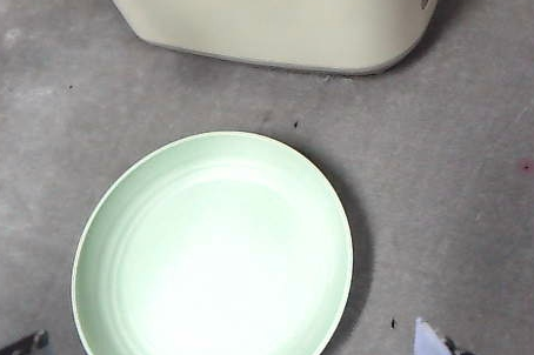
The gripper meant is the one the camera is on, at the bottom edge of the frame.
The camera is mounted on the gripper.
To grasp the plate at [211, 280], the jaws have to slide left.
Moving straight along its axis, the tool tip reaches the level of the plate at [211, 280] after 0.223 metres.
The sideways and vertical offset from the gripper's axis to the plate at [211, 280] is 0.020 metres to the left and 0.087 metres down.
